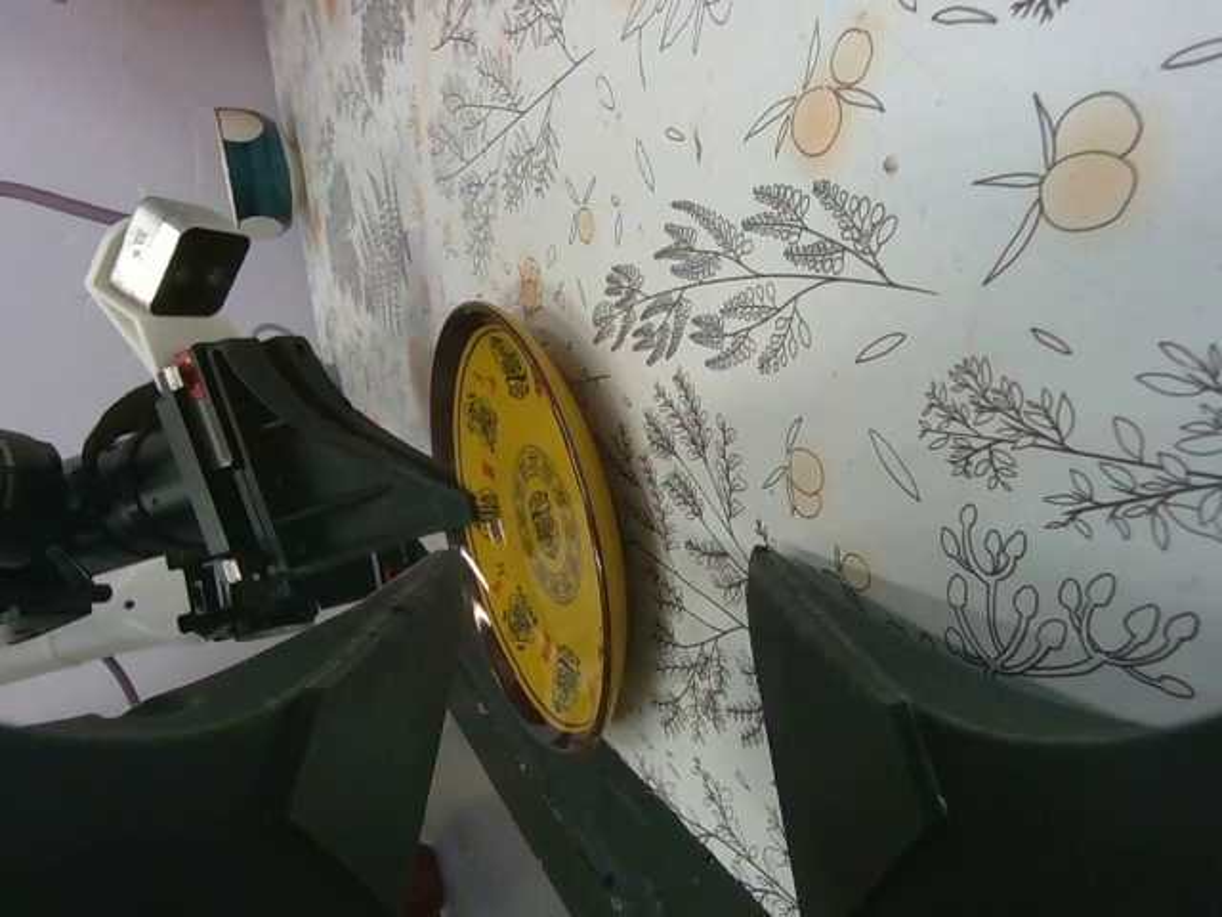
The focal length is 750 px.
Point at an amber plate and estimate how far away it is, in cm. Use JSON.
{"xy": [510, 434], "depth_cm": 27.2}
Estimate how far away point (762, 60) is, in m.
0.129
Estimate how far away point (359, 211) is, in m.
0.471
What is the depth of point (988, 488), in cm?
10.5
